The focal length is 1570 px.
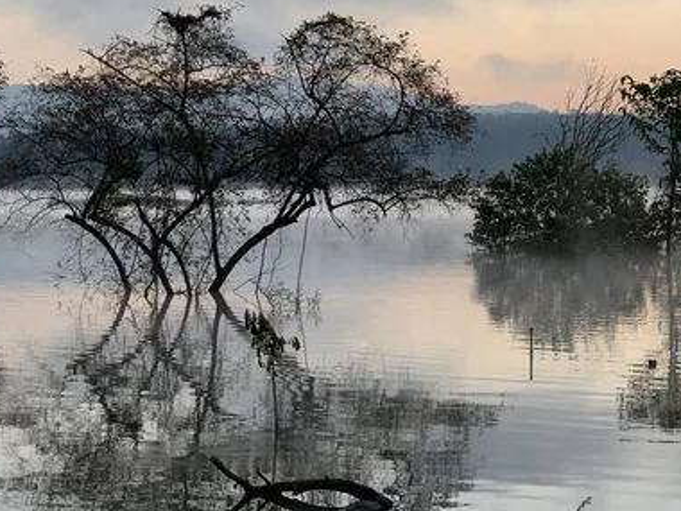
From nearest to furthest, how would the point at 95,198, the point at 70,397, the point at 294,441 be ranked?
the point at 294,441 → the point at 70,397 → the point at 95,198

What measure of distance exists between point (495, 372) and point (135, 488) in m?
9.76

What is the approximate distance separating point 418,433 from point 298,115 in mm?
19416

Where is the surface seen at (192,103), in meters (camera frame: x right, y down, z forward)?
(-3.29, -3.39, 34.89)

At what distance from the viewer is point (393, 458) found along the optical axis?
14.6m

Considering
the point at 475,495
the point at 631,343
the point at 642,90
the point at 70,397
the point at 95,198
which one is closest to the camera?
the point at 475,495

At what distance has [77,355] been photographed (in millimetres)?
22949

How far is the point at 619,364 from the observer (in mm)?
22756

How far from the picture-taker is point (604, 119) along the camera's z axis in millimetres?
70607

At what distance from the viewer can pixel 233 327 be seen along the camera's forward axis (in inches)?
1134

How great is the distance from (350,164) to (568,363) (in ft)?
42.9

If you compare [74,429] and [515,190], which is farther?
[515,190]

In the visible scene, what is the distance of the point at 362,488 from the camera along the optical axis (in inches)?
470

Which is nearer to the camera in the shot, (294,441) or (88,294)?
(294,441)

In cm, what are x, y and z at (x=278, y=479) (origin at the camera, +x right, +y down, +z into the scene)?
(-53, 191, 1341)

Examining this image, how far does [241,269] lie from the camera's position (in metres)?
48.2

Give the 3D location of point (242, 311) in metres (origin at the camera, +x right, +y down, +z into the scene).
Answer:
(-2.03, 1.15, 32.67)

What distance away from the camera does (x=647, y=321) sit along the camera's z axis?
30.2 m

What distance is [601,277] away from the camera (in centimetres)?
4539

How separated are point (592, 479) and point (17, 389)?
7.94m

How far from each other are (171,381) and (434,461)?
660 cm

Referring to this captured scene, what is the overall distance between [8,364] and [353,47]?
14.4m
